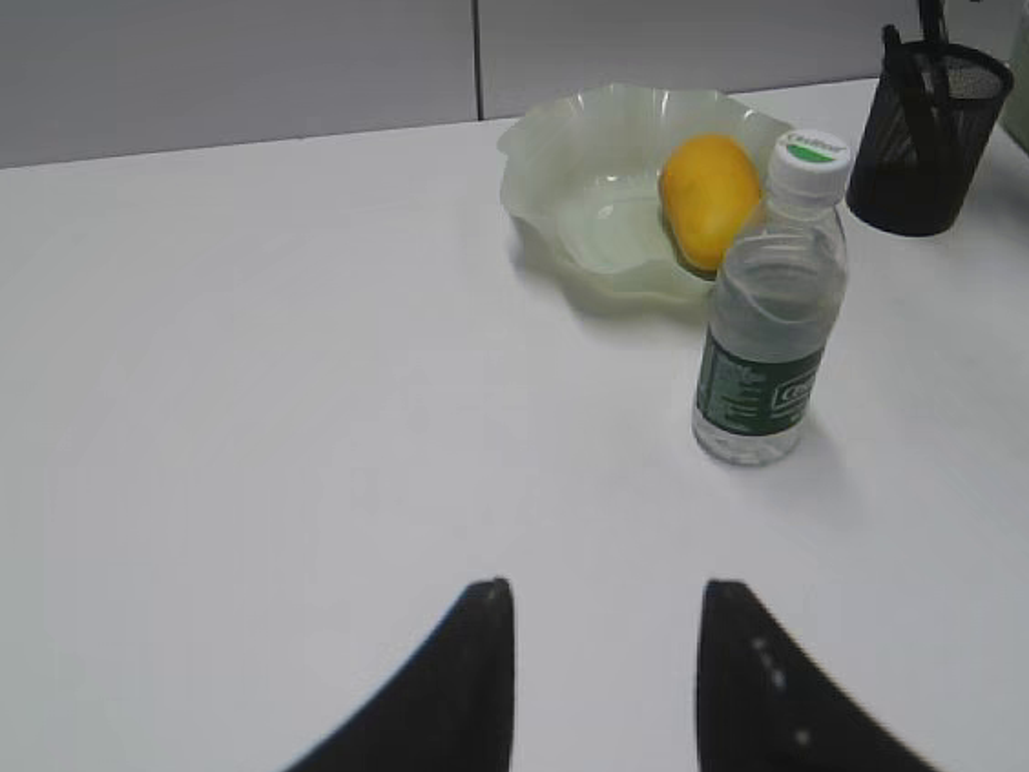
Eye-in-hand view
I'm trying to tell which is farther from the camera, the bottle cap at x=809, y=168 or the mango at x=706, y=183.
It's the mango.

